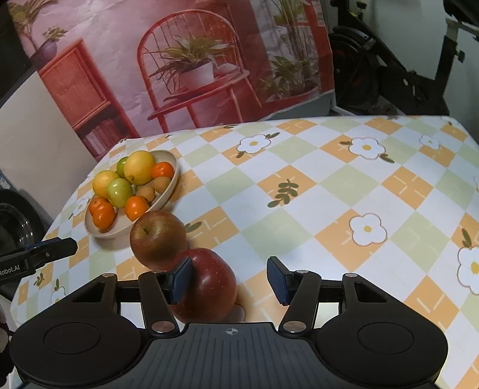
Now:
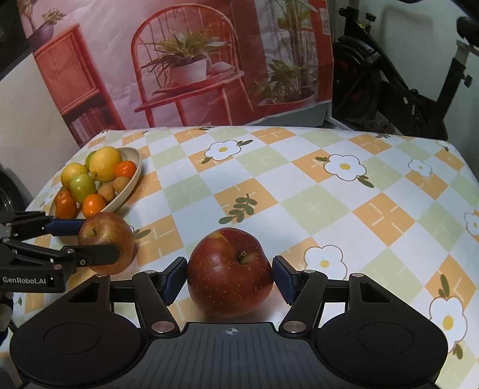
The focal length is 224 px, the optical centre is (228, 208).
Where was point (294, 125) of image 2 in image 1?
[301, 117]
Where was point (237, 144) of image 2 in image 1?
[266, 137]
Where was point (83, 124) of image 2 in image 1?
[97, 136]
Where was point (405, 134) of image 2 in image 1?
[409, 113]
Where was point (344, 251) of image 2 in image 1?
[381, 217]
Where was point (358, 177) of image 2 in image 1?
[379, 155]
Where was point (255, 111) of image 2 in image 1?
[264, 108]
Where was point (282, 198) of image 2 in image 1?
[319, 179]
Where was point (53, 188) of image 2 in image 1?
[79, 199]
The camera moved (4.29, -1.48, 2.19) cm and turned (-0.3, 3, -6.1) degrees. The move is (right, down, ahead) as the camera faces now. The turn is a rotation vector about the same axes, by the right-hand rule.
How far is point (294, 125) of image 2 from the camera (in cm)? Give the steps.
In image 1: (301, 117)
Lens distortion: too large to triangulate
Estimated depth ≈ 108.1 cm
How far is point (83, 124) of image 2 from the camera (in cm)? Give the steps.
In image 1: (97, 136)
Lens distortion: too large to triangulate
Estimated depth ≈ 68.4 cm
